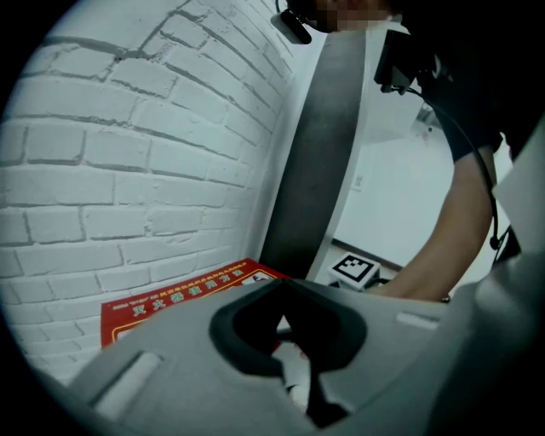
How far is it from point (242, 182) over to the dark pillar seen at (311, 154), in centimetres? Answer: 24.4 centimetres
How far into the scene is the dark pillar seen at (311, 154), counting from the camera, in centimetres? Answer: 39.5 centimetres
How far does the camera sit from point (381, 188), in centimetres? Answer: 78.3 centimetres
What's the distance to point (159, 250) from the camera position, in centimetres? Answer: 22.4 centimetres
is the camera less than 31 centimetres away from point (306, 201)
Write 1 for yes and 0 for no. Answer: 0
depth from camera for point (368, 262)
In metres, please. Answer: 0.176 metres
